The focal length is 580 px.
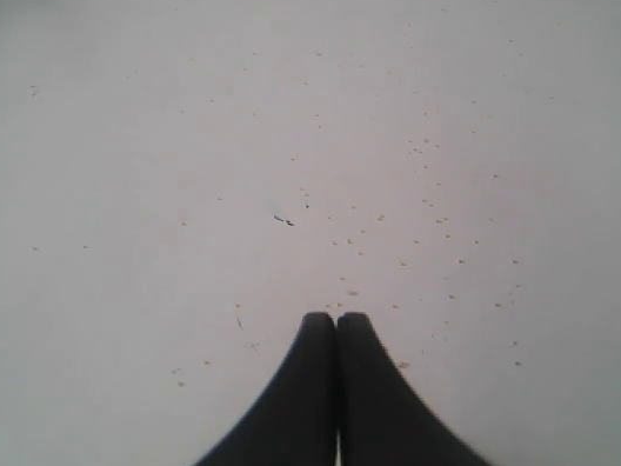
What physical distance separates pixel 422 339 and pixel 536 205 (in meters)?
0.110

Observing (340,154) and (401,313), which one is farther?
(340,154)

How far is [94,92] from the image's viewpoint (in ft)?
1.452

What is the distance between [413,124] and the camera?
37.9 centimetres

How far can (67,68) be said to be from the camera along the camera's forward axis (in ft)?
1.548

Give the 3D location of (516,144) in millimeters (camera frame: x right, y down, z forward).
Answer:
(128, -55, 355)

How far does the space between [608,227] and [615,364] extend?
8.3 cm

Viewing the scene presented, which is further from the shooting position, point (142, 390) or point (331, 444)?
point (142, 390)

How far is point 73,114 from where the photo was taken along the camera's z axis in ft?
1.394

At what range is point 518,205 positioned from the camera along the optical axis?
1.046 feet

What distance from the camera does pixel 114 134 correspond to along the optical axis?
40.3cm

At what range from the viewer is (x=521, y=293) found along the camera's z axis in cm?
27.9

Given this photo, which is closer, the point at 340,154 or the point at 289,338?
the point at 289,338

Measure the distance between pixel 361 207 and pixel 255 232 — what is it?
0.203ft

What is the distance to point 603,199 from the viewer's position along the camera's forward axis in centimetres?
31.6

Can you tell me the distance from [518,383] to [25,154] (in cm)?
33.7

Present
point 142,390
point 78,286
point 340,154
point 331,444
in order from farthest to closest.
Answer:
point 340,154
point 78,286
point 142,390
point 331,444

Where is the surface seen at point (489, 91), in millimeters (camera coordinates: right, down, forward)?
(125, -99, 397)

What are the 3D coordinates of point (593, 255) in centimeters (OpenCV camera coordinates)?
(14.2, 1.1, 29.0)

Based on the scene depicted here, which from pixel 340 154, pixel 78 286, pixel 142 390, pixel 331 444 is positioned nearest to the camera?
pixel 331 444

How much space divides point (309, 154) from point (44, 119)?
203 millimetres

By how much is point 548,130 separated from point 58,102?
13.73 inches

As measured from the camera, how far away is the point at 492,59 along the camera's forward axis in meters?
0.424
